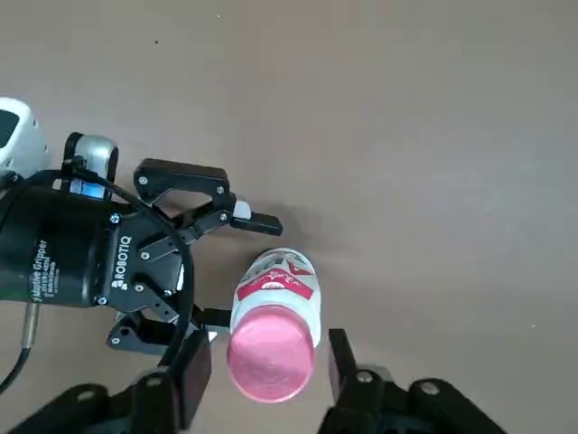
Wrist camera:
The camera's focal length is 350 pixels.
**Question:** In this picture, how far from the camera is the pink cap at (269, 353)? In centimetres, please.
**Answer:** Somewhere near 14.3 cm.

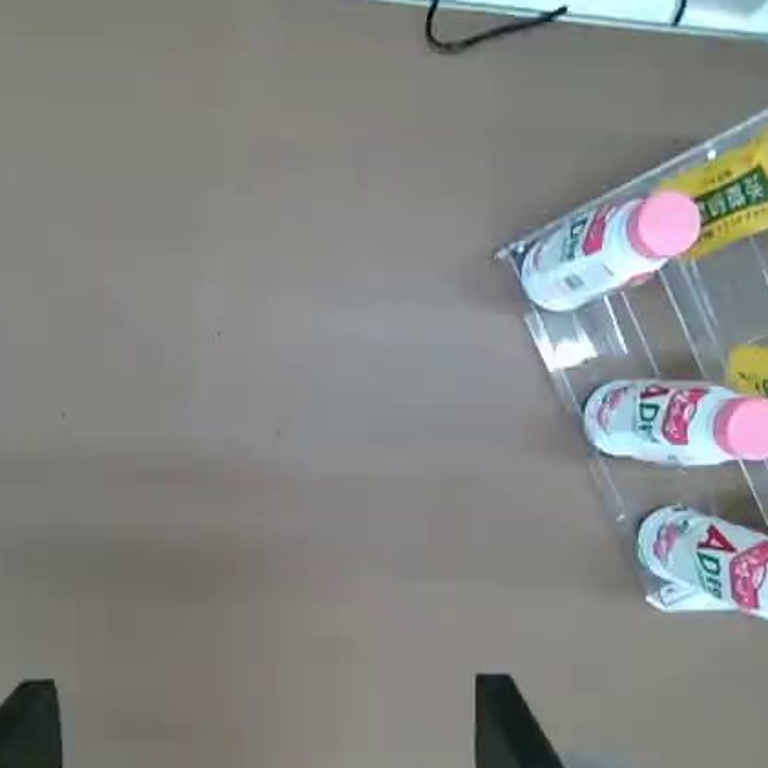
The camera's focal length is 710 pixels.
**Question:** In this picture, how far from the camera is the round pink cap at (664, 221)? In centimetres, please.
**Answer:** Somewhere near 42.8 cm.

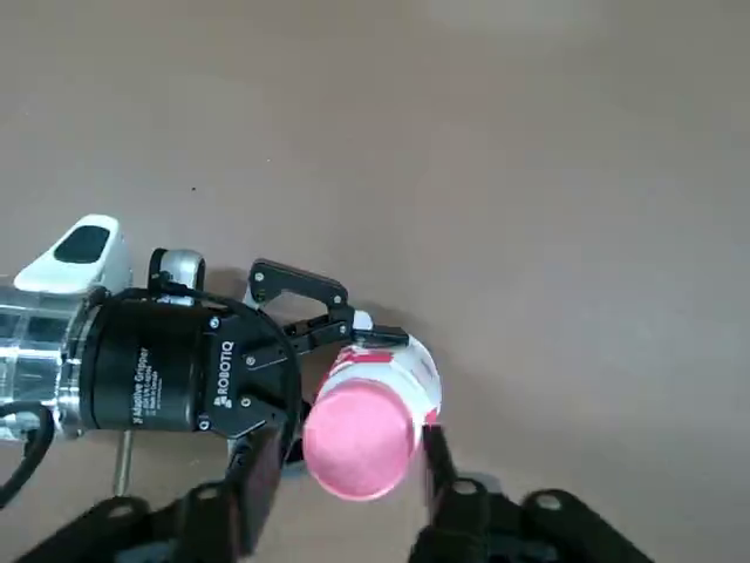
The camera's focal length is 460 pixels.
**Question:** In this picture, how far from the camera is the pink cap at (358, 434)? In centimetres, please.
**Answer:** Somewhere near 16.7 cm.

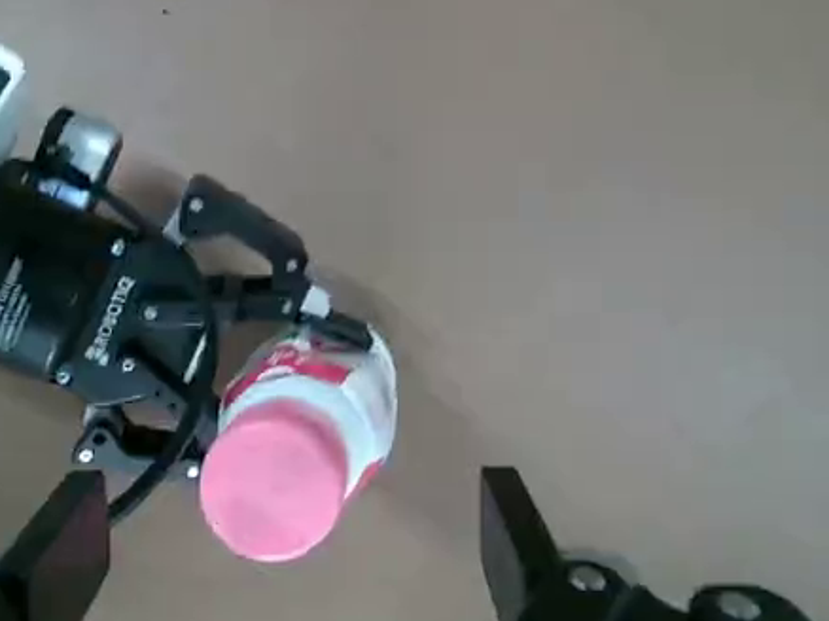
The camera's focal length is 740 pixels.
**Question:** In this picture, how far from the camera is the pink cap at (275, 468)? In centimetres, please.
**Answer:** Somewhere near 22.5 cm.

